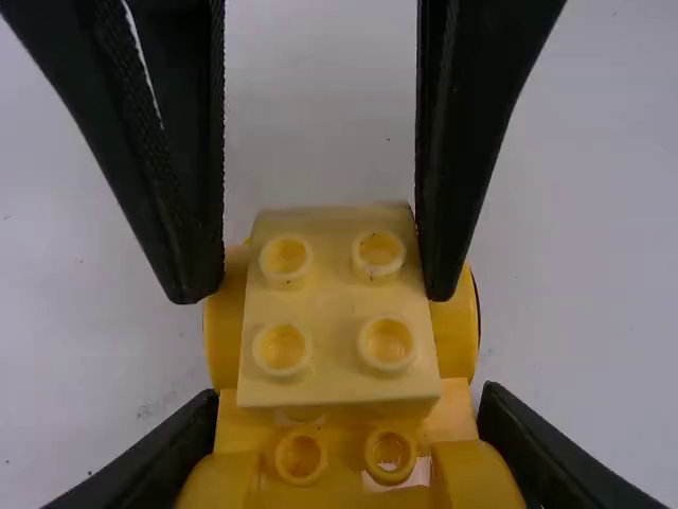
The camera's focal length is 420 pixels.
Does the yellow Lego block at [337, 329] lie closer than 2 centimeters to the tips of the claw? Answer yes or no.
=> no
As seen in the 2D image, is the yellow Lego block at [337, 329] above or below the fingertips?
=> above
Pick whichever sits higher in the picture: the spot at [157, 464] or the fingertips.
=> the fingertips
